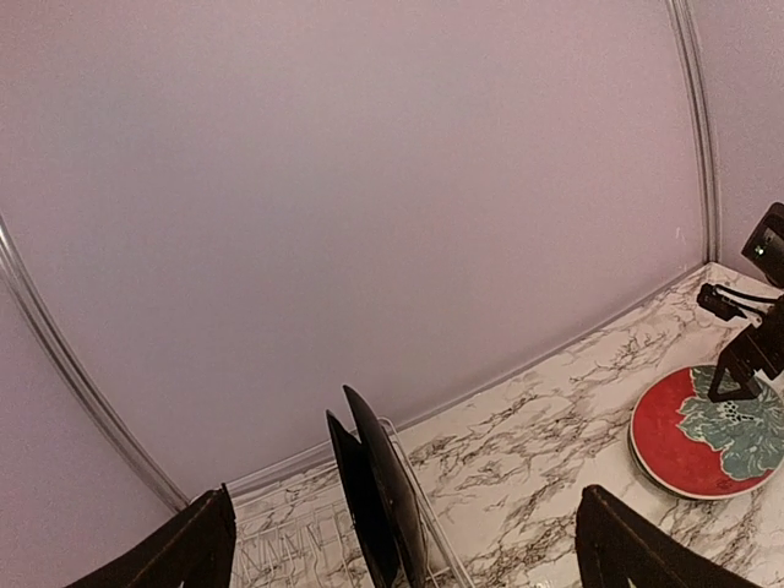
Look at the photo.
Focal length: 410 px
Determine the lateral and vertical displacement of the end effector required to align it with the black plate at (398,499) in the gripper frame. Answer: Left 0.2cm; down 18.7cm
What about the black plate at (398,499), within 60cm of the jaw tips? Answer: Yes
